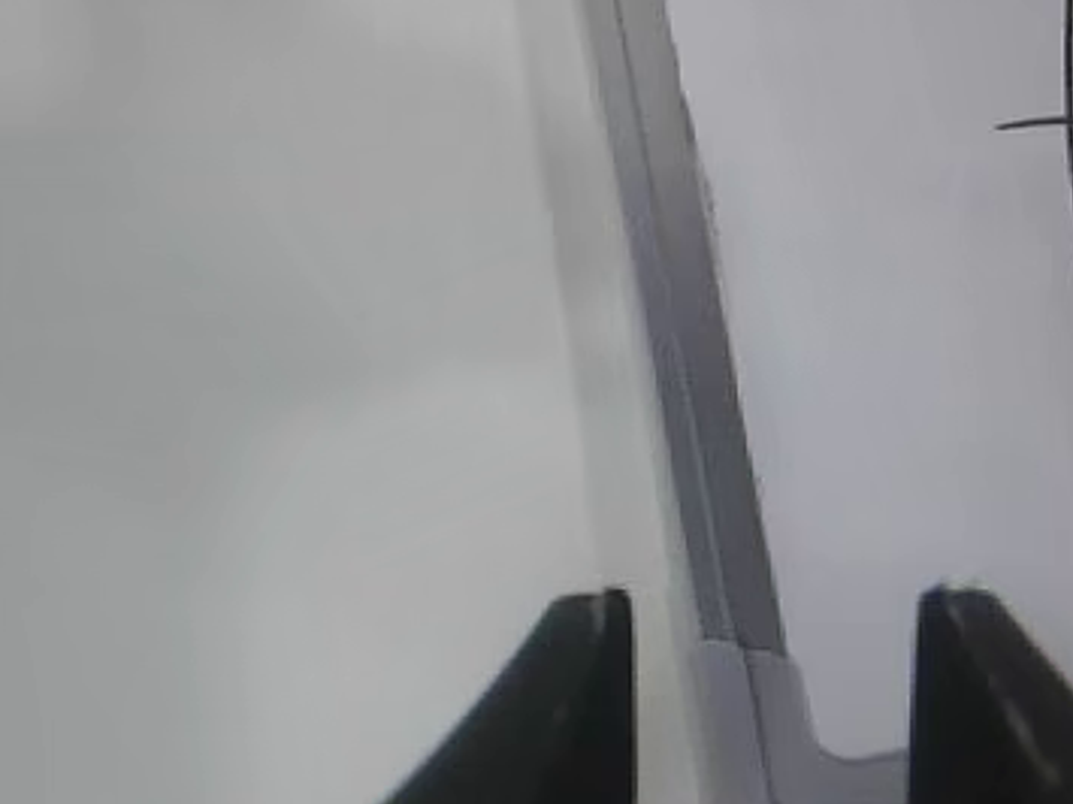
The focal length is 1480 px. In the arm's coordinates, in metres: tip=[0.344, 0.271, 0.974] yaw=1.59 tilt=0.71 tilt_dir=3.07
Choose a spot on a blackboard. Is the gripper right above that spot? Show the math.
Blackboard: pixel (684, 285)
Where the gripper would land: (692, 795)
Gap right in the image ≈ -0.004 m
Gap up in the image ≈ 0.104 m
Image right, in the arm's axes = (cos(yaw), sin(yaw)) = (cos(1.59), sin(1.59)) = (-0.019, 1.000)
Image up, in the arm's axes = (-sin(yaw), cos(yaw)) = (-1.000, -0.019)
Move = gap right × image right + gap up × image up = -0.004 × (-0.019, 1.000) + 0.104 × (-1.000, -0.019) = (-0.104, -0.006) m
Goal = tip + move = (0.344, 0.271) + (-0.104, -0.006) = (0.240, 0.265) m
Length of the move = √((-0.104)² + (-0.006)²) = 0.104 m
Lined up (within 0.02 m)? 0.104 ≥ 0.02, so no
